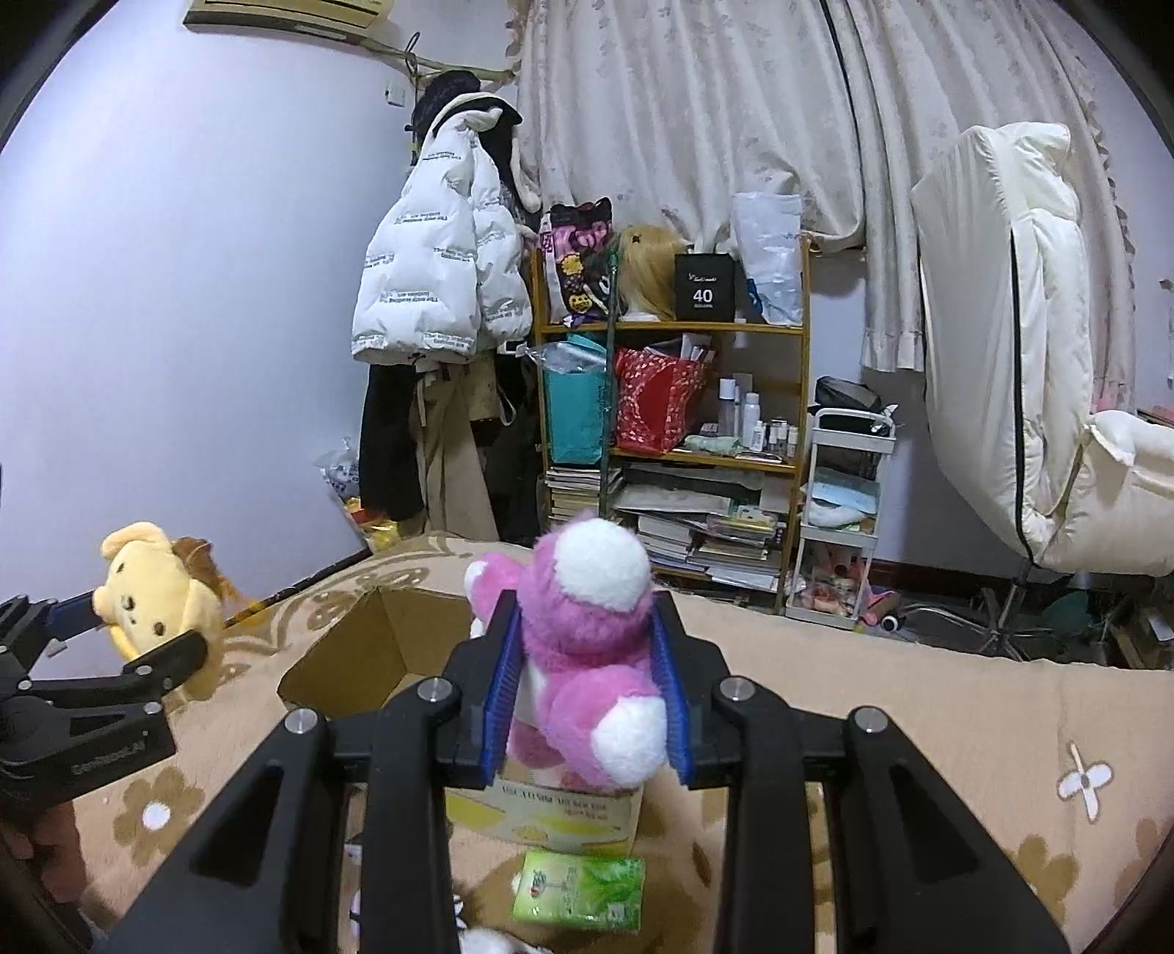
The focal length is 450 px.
<question>Which of these is closer to the viewer: the pink bear plush at [588, 713] or the white cart at [882, 432]?</question>
<answer>The pink bear plush is closer to the camera.</answer>
<question>Would a 50 millimetres slot accommodate the white plush at [601, 561] widthwise?</question>
<answer>yes</answer>
<question>What's the distance to the white plush at [601, 561] from the camera position? Give it in millimetres.</question>
<answer>I'd estimate 95 millimetres.</answer>
